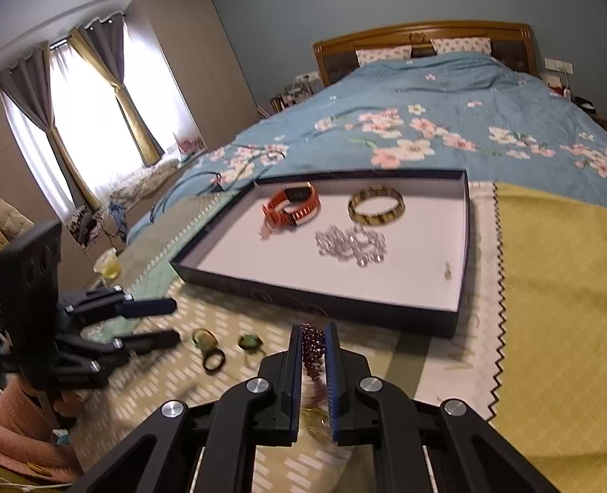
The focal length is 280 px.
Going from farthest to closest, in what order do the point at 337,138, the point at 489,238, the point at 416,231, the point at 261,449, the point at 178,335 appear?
the point at 337,138 → the point at 416,231 → the point at 489,238 → the point at 178,335 → the point at 261,449

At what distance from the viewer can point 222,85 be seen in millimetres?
2400

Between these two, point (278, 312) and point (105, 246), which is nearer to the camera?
point (278, 312)

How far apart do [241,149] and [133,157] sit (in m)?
1.770

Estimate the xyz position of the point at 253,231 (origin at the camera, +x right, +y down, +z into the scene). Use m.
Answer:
(-0.064, -0.020, 0.347)

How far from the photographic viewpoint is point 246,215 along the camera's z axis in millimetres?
391

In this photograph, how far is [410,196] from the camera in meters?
0.293

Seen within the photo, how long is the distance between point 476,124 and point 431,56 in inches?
53.56

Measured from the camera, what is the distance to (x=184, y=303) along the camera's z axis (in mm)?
281

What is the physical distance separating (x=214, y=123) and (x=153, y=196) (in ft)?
3.145

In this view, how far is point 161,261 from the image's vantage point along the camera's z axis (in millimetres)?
378

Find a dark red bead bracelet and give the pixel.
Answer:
(312, 350)

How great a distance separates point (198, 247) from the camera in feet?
1.086

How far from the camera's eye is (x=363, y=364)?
89mm

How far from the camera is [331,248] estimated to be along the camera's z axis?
269 mm

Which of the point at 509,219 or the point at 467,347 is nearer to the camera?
the point at 467,347

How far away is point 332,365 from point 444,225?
207mm

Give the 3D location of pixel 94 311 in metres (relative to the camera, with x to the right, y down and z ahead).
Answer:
(-0.193, 0.055, 0.193)
